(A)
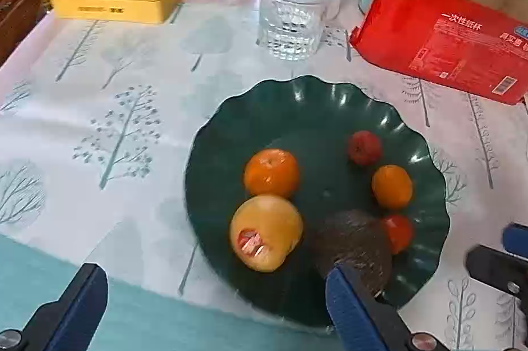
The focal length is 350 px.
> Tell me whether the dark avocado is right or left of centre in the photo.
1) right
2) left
1
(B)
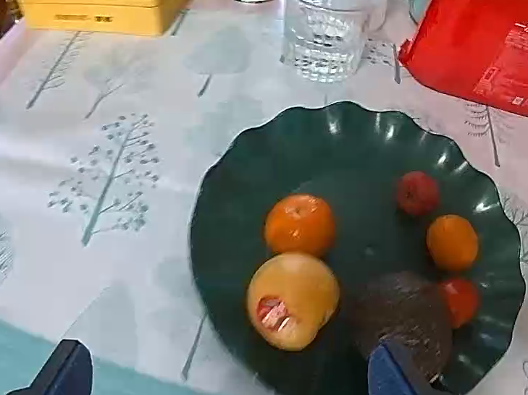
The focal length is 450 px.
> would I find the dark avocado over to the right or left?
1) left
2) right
2
